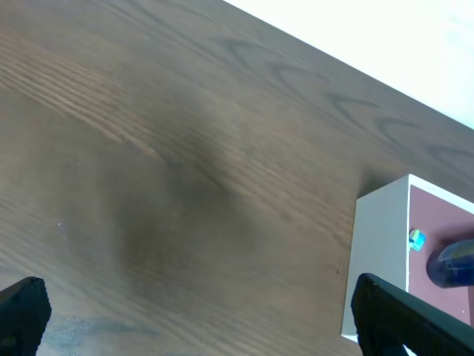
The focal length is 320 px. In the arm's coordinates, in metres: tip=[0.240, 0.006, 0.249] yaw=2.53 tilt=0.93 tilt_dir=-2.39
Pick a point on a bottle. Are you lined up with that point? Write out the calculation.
Bottle: pixel (470, 262)
Spot straight below the gripper: (119, 319)
Offset right in the picture ≈ 0.386 m
Offset up in the picture ≈ 0.064 m
Picture right, in the arm's axes = (cos(yaw), sin(yaw)) = (cos(2.53), sin(2.53)) = (-0.819, 0.574)
Picture up, in the arm's axes = (-sin(yaw), cos(yaw)) = (-0.574, -0.819)
Move = offset right × picture right + offset up × picture up = 0.386 × (-0.819, 0.574) + 0.064 × (-0.574, -0.819) = (-0.353, 0.169) m
Target = tip + move = (0.240, 0.006) + (-0.353, 0.169) = (-0.113, 0.175) m
Length of the move = √((-0.353)² + 0.169²) = 0.391 m
Lined up (within 0.02 m)? 0.391 ≥ 0.02, so no
